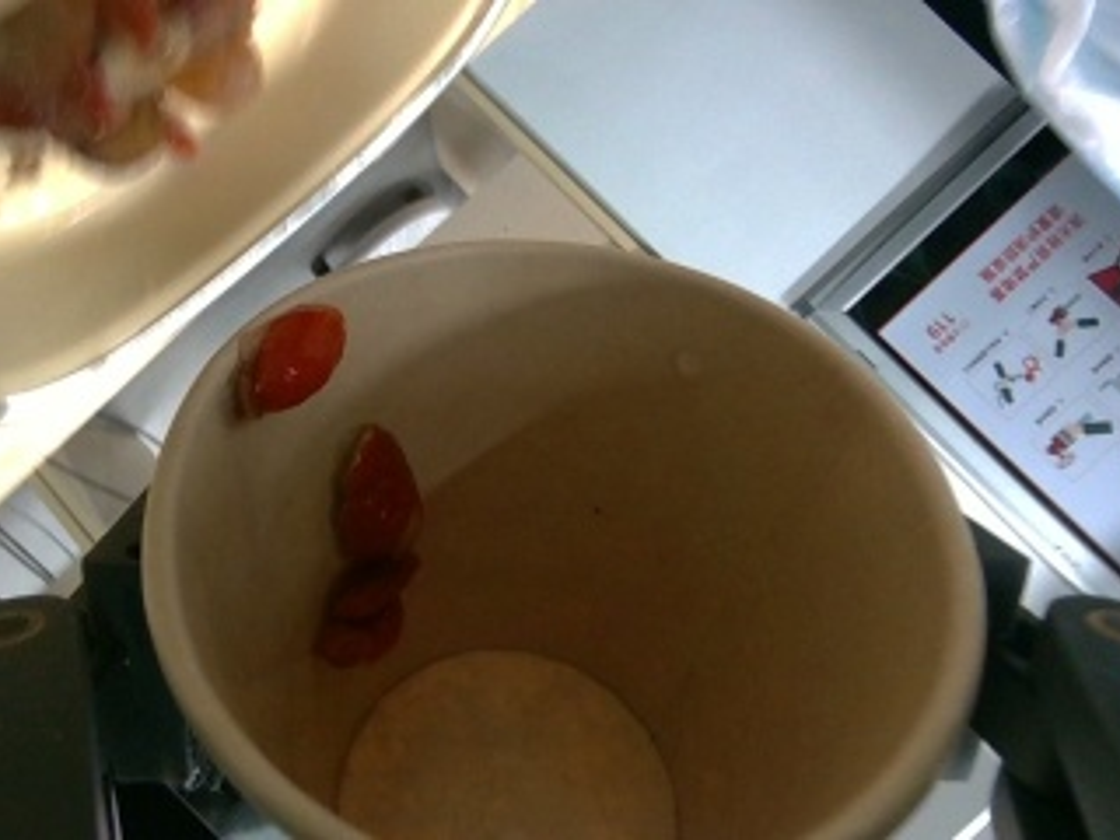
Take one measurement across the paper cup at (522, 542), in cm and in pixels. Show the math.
True span ≈ 7.6 cm
Edge pixels: (145, 542), (967, 542)
Span in the image = 967 - 145 = 822 px
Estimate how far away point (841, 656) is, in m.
0.082
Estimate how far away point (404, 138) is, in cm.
175.8
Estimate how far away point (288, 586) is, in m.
0.099
